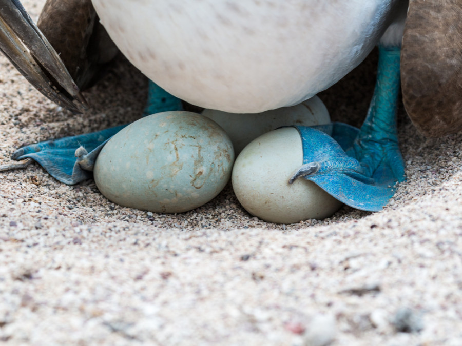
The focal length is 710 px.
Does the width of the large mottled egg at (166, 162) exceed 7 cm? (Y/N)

N

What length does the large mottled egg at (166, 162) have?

6.1 cm

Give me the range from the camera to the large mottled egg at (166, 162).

30.5 cm

